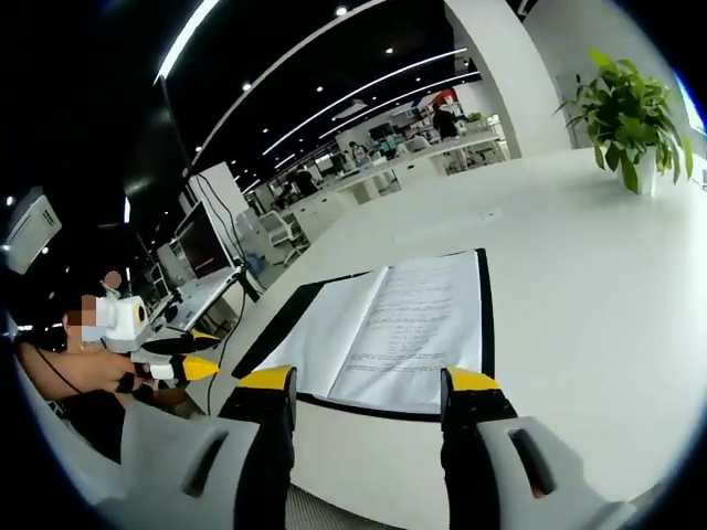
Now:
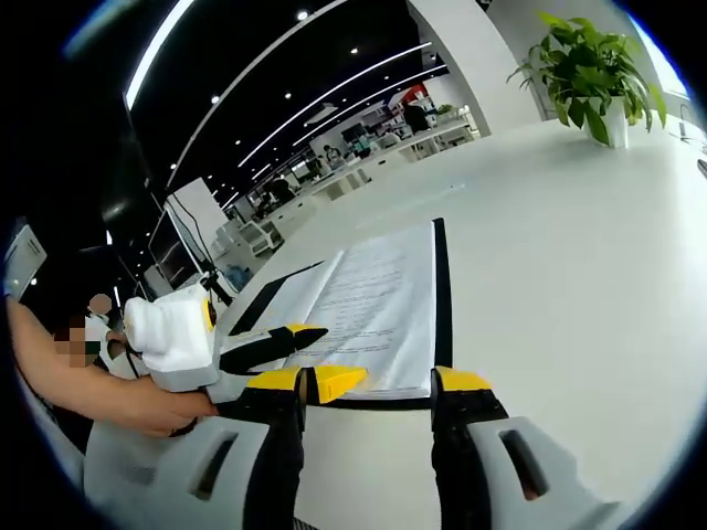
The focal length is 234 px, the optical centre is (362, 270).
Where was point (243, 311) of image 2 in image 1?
[276, 312]
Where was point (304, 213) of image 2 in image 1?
[330, 211]
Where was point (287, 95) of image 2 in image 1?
[319, 88]
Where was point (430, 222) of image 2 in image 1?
[473, 251]
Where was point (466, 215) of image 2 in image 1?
[506, 250]
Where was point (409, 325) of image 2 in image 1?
[461, 352]
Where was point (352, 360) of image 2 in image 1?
[410, 378]
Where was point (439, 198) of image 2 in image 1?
[478, 224]
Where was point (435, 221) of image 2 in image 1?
[478, 251]
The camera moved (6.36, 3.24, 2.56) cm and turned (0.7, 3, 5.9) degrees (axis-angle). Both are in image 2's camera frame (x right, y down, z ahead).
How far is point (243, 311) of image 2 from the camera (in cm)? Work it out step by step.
Same point in image 1: (276, 312)
Lens distortion: too large to triangulate
Depth by eye ≈ 54.1 cm
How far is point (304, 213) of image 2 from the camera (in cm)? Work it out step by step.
Same point in image 1: (330, 211)
Lens distortion: small
With the camera's turn undone = (330, 211) rotated by (-0.7, -3, -5.9) degrees = (312, 218)
Shift in x = 312 - 304 = 8 px, too small to triangulate
Depth by eye ≈ 264.7 cm
